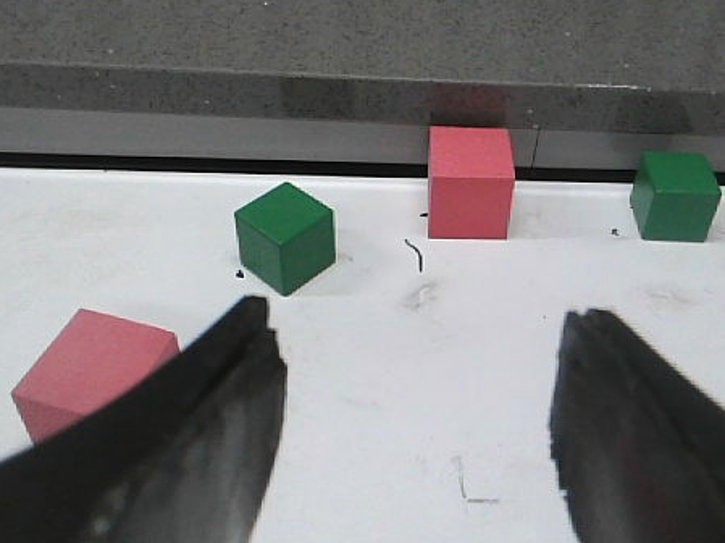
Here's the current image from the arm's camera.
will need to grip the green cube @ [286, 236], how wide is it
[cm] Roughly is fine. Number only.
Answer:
7
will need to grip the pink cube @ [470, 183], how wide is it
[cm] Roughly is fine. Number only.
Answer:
6
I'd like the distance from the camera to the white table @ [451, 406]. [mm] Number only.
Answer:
477
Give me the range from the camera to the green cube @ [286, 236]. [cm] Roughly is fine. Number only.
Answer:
51
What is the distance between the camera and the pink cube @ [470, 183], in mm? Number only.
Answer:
553
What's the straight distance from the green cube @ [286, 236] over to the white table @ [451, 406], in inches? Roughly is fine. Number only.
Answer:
6
